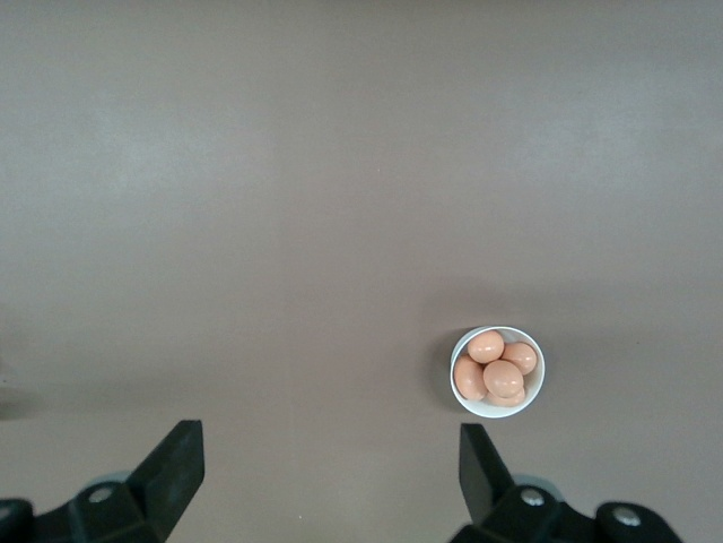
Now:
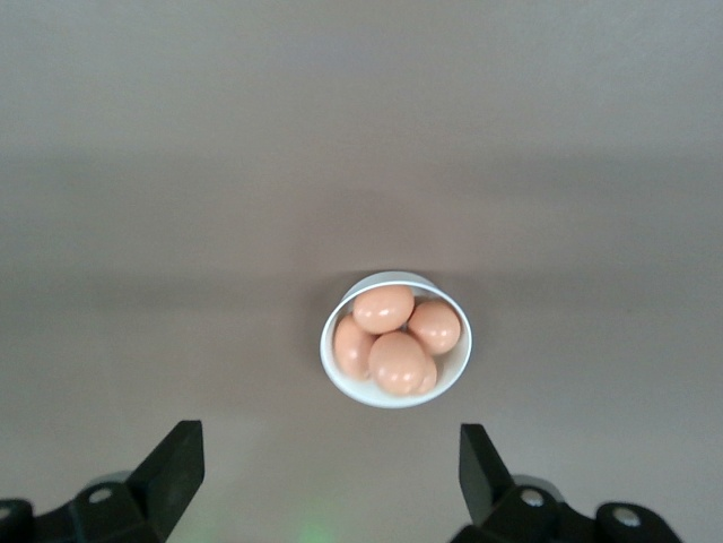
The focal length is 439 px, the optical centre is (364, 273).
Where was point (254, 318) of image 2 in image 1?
[395, 367]
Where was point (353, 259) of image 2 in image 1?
[459, 320]
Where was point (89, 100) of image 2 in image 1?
[308, 236]
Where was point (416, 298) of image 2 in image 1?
[504, 342]
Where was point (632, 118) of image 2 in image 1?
[613, 224]
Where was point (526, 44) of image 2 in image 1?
[549, 191]
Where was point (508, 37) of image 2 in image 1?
[539, 188]
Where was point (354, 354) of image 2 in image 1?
[469, 382]
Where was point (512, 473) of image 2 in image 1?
[583, 481]
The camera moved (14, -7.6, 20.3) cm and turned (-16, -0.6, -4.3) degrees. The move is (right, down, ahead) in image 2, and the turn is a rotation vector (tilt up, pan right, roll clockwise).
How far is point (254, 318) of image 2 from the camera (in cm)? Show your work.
In image 1: (395, 367)
Lens distortion: small
With the camera's turn undone = (395, 367) rotated by (16, 0.6, 4.3) degrees = (397, 245)
Parallax in x = 397 − 254 = 143 px
Pixels from centre = 397 − 364 = 33 px
Depth = (focal length × move right − pixels from centre × move ahead) / parallax = (439 × 14 − 33 × 20.3) / 143 = (6146 − 669.9) / 143 = 5476.1 / 143 = 38.3 cm
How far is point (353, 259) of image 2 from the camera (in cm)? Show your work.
In image 1: (459, 320)
Lens distortion: small
With the camera's turn undone = (459, 320) rotated by (16, 0.6, 4.3) degrees = (465, 204)
Parallax in x = 465 − 353 = 112 px
Pixels from centre = 465 − 364 = 101 px
Depth = (focal length × move right − pixels from centre × move ahead) / parallax = (439 × 14 − 101 × 20.3) / 112 = (6146 − 2050.3) / 112 = 4095.7 / 112 = 36.6 cm
